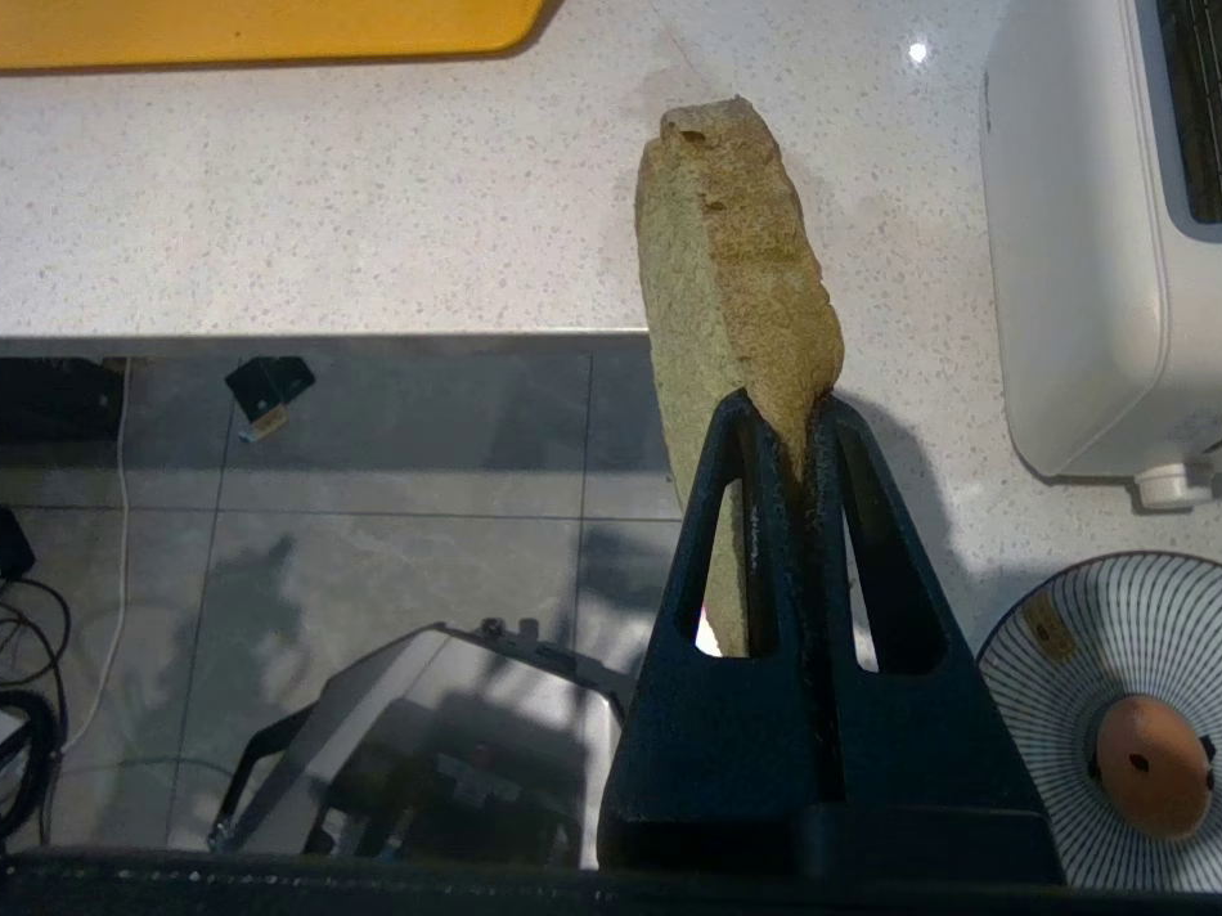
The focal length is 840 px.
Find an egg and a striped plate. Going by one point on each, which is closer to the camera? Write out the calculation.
Egg: at (1149, 750), depth ≈ 34.6 cm
Striped plate: at (1160, 624), depth ≈ 39.0 cm
Compare the depths: 34.6 < 39.0
Closer: egg
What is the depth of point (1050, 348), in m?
0.34
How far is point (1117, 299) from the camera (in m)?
0.28
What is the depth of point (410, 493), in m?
1.30
